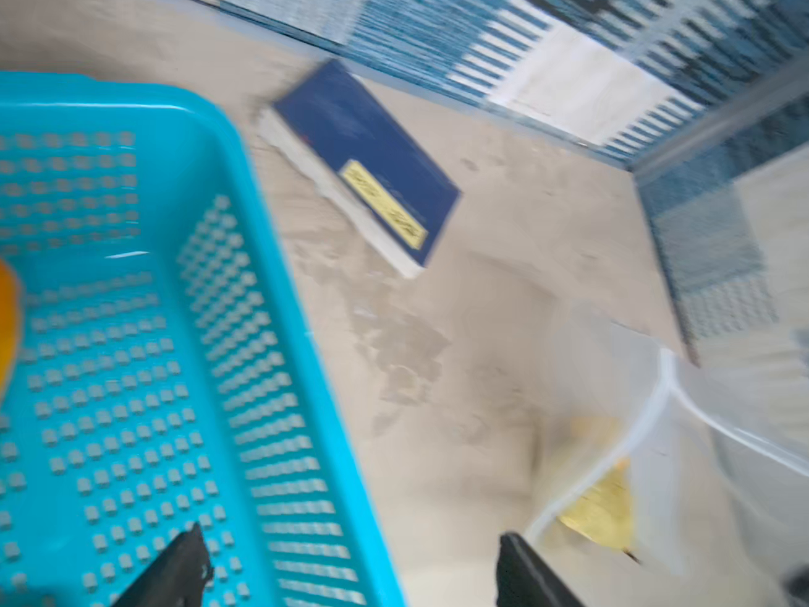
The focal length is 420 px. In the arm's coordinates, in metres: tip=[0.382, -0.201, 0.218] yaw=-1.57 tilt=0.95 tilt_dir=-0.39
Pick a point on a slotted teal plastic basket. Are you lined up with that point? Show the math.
Slotted teal plastic basket: pixel (169, 421)
Where the gripper would land if lowered straight down: (193, 525)
Offset right in the picture ≈ -0.022 m
Offset up in the picture ≈ 0.056 m
Picture right, in the arm's axes = (cos(yaw), sin(yaw)) = (cos(-1.57), sin(-1.57)) = (0.001, -1.000)
Picture up, in the arm's axes = (-sin(yaw), cos(yaw)) = (1.000, 0.001)
Move = offset right * picture right + offset up * picture up = -0.022 * (0.001, -1.000) + 0.056 * (1.000, 0.001) = (0.056, 0.022) m
Goal = tip + move = (0.382, -0.201) + (0.056, 0.022) = (0.438, -0.179) m
Length of the move = sqrt(0.056^2 + 0.022^2) = 0.060 m
Lined up (within 0.02 m)? 0.060 >= 0.02, so no
